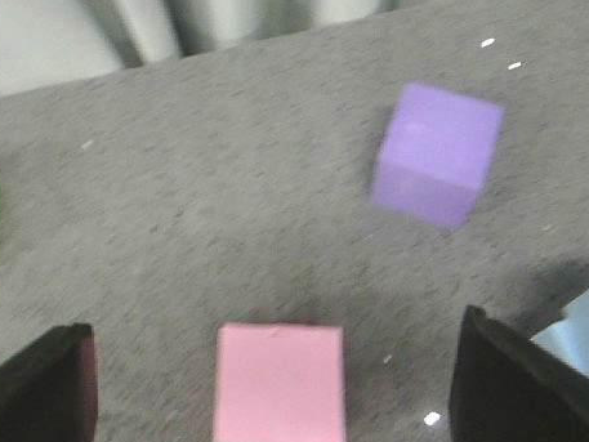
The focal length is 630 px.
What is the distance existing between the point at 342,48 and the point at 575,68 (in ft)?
0.551

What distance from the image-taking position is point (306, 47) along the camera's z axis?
0.474 meters

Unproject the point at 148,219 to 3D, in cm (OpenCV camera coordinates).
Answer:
(-9.7, -0.1, 41.5)

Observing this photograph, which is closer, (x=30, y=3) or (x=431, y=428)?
(x=431, y=428)

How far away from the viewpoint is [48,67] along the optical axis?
44.6cm

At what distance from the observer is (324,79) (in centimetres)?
46.2

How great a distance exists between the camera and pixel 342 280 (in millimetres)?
399

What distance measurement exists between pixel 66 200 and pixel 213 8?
0.575ft

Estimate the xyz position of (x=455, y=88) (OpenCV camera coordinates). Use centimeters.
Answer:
(11.5, -9.5, 45.9)

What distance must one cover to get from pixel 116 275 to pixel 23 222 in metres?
0.075

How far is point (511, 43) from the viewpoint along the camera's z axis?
0.476m

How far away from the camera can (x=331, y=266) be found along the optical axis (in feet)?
1.322

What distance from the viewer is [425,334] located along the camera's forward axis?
38.6 centimetres

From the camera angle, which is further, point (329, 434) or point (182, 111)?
point (182, 111)

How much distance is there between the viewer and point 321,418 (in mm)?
308

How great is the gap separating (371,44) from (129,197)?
0.212 m

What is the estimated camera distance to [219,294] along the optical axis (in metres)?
0.394

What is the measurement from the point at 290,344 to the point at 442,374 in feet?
0.353

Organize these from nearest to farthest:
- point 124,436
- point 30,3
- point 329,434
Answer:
point 329,434 → point 124,436 → point 30,3

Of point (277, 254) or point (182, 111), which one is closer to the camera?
point (277, 254)

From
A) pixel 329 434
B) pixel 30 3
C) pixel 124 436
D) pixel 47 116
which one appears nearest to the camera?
pixel 329 434

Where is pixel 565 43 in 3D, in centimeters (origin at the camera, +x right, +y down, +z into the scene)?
(19.9, -13.1, 47.6)

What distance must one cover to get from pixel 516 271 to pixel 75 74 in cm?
33.4
